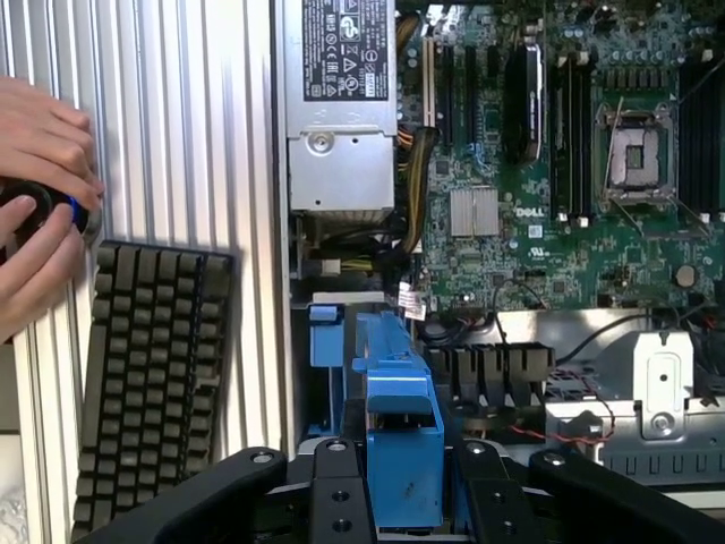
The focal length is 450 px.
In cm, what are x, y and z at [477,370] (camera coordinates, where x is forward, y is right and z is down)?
(35.3, 9.2, 7.4)

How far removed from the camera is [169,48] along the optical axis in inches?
16.79

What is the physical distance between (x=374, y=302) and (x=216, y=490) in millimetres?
199

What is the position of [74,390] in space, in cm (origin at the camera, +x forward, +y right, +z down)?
(44.2, -28.8, 11.4)

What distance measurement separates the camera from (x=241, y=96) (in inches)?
16.99

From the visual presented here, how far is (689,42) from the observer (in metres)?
0.416

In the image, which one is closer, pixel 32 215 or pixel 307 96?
pixel 307 96

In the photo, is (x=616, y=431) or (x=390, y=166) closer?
(x=390, y=166)

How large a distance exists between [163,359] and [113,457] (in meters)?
0.107

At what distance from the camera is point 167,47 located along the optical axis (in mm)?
426

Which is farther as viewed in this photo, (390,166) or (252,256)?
(252,256)

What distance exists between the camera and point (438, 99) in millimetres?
410

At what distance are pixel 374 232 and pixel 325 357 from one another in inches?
4.10

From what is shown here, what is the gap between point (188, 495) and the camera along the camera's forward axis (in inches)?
3.43

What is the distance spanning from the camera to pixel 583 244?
42.4 centimetres

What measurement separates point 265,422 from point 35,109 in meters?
0.361

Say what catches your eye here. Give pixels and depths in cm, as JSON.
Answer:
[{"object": "keyboard", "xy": [147, 375], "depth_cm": 41.2}]

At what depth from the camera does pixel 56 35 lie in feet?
1.398
